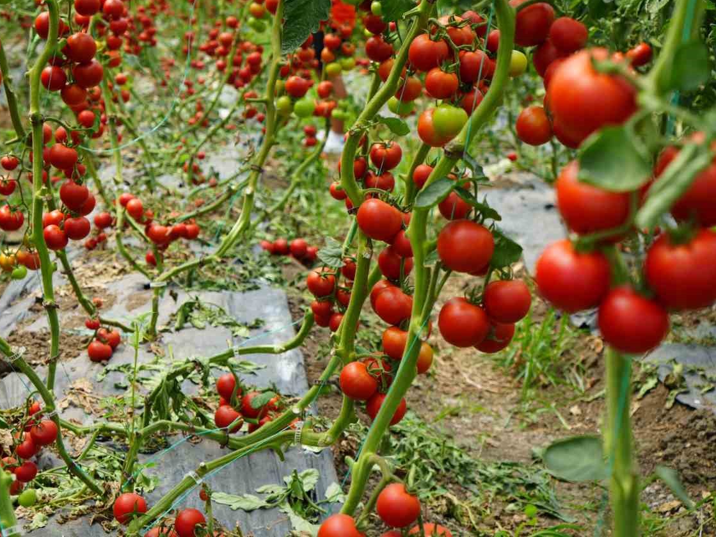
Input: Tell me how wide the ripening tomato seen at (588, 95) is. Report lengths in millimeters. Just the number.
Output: 64
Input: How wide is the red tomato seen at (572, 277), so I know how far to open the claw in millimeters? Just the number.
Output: 59
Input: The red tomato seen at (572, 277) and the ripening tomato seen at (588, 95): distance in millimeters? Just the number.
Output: 141
